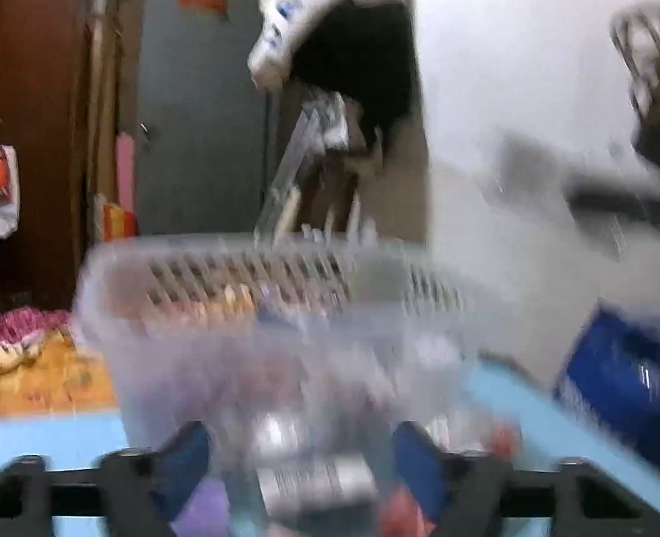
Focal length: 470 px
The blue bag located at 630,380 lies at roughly 23 inches from the camera.
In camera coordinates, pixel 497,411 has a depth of 16 inches.
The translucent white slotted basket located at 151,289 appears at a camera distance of 14 inches.
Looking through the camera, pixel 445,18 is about 44 inches away.
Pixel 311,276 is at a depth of 17 inches.
